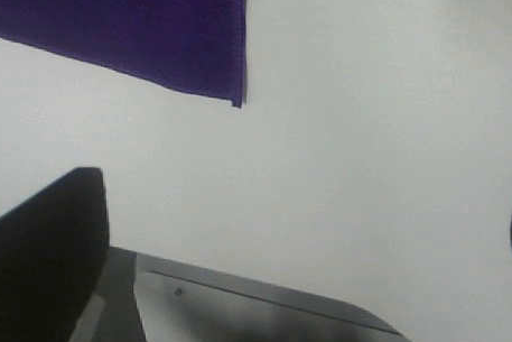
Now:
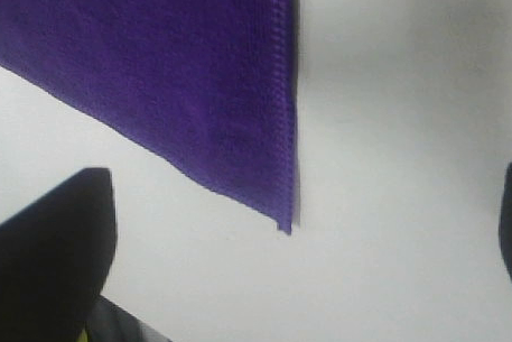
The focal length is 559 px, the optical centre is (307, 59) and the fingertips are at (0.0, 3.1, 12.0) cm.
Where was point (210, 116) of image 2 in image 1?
[190, 34]
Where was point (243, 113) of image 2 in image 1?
[211, 27]
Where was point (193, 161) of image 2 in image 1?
[174, 75]
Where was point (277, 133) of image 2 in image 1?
[233, 38]
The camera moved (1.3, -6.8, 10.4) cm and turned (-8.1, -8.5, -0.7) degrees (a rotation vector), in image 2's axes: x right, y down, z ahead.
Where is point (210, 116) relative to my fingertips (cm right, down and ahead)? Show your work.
In image 1: (190, 34)
Lens distortion: small
Without the rotation = (190, 34) rotated by (8.1, 8.5, 0.7) degrees = (274, -46)
Disparity in y = -46 − 116 = -162 px
Pixels from centre = -46 − 59 = -105 px
Depth = (focal length × move down − pixels from centre × move ahead) ÷ disparity = (559 × (-6.8) − (-105) × 10.4) ÷ (-162) = (-3801.2 − (-1092)) ÷ (-162) = -2709.2 ÷ (-162) = 16.7 cm
Right of the camera = (x − centre x) × depth ÷ focal length = (210 − 307) × 16.7 ÷ 559 = -2.9 cm
Down from the camera = (y − centre y) × depth ÷ focal length = (116 − 59) × 16.7 ÷ 559 = 1.7 cm
From the fingertips = (right, down, depth) − fingertips = (-2.9, 1.7, 16.7) − (0.0, 3.1, 12.0) = (-2.9, -1.4, 4.7) cm
Would the fingertips close on that exact spot? no
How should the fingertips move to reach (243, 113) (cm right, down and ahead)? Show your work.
In image 1: (211, 27)
Lens distortion: small
Without the rotation = (211, 27) rotated by (8.1, 8.5, 0.7) degrees = (295, -53)
Disparity in y = -53 − 113 = -166 px
Pixels from centre = -53 − 59 = -112 px
Depth = (focal length × move down − pixels from centre × move ahead) ÷ disparity = (559 × (-6.8) − (-112) × 10.4) ÷ (-166) = (-3801.2 − (-1164.8)) ÷ (-166) = -2636.4 ÷ (-166) = 15.9 cm
Right of the camera = (x − centre x) × depth ÷ focal length = (243 − 307) × 15.9 ÷ 559 = -1.8 cm
Down from the camera = (y − centre y) × depth ÷ focal length = (113 − 59) × 15.9 ÷ 559 = 1.5 cm
From the fingertips = (right, down, depth) − fingertips = (-1.8, 1.5, 15.9) − (0.0, 3.1, 12.0) = (-1.8, -1.6, 3.9) cm
Would the fingertips close on that exact spot? no
